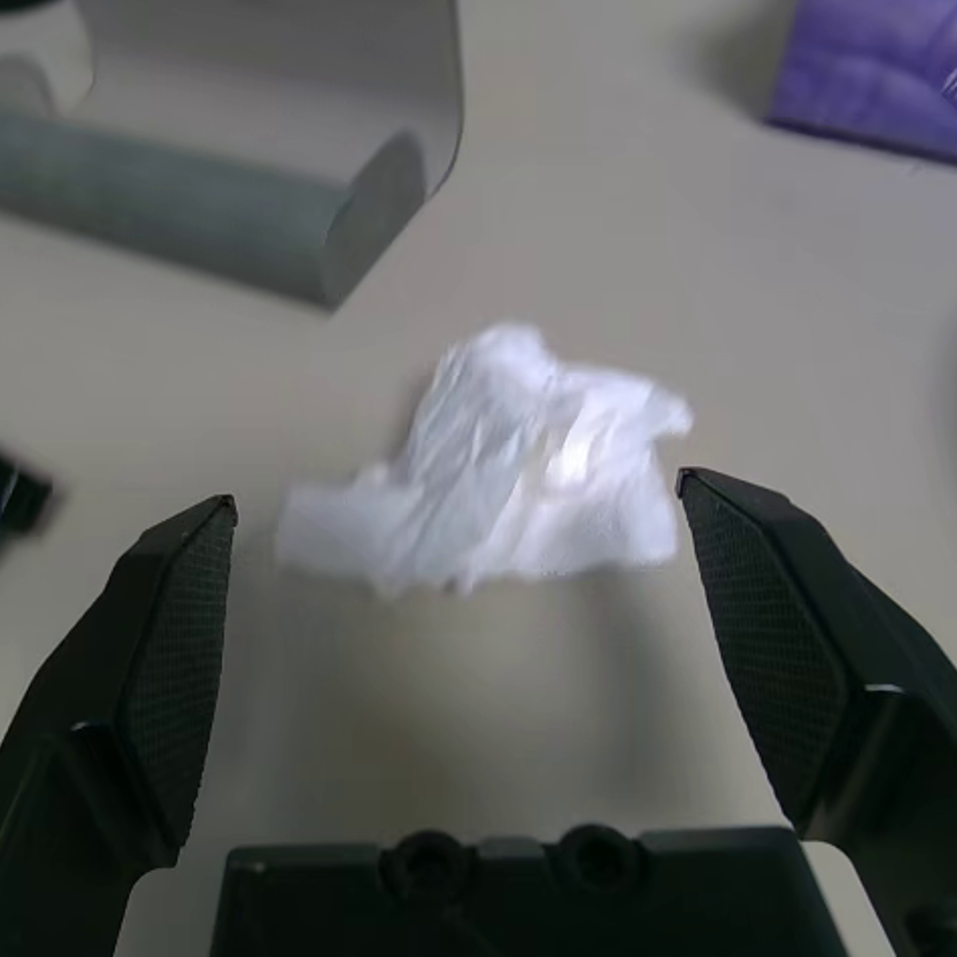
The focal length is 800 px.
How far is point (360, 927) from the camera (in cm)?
5.9
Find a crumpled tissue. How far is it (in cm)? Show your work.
Pixel: (491, 483)
Opposite edges: (476, 335), (489, 581)
Apparent size = sqrt((489 - 476)^2 + (581 - 335)^2) = 246 px
Actual size ≈ 5.7 cm
Distance from the camera = focal length * actual size / apparent size = 800 * 5.7 / 246 = 18.5 cm
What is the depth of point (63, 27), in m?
0.34
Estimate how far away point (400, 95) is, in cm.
26.8
